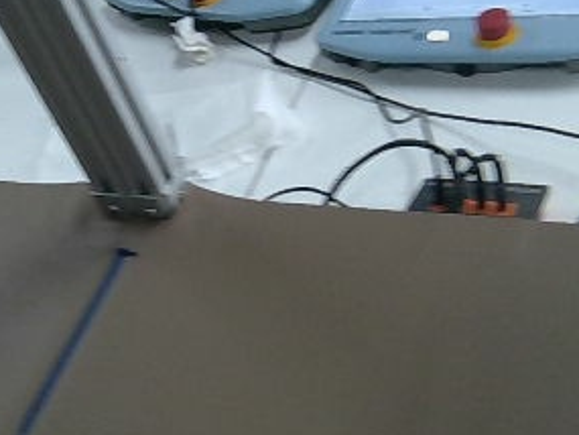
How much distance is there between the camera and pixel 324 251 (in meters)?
0.616

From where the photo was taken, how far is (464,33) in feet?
2.775

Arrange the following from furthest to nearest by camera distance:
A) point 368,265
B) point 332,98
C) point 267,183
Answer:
point 332,98, point 267,183, point 368,265

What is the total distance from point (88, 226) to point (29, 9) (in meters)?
0.196

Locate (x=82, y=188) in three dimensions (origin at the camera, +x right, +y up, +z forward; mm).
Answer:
(-163, 23, 726)

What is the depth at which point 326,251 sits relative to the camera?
2.020ft

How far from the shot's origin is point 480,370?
52.7 cm

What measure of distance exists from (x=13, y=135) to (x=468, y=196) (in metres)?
0.522

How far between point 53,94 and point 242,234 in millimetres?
159

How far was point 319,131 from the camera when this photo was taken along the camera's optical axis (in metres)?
0.854

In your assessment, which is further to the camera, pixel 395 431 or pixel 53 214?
pixel 53 214

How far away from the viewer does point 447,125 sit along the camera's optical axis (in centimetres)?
81.3

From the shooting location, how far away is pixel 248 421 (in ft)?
1.775

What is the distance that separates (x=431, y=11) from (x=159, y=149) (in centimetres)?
35.5

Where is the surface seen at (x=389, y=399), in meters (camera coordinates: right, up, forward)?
(0.054, -0.100, 0.528)

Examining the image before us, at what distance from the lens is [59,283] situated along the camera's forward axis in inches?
26.10

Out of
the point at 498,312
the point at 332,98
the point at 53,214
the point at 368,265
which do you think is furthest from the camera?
the point at 332,98

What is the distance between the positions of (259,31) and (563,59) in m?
0.321

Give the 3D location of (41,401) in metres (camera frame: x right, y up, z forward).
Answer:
(-0.159, -0.119, 0.592)

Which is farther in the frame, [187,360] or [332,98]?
[332,98]

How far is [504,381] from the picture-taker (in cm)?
51.8

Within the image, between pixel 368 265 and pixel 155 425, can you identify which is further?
pixel 368 265

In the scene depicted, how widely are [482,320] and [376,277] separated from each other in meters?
0.072
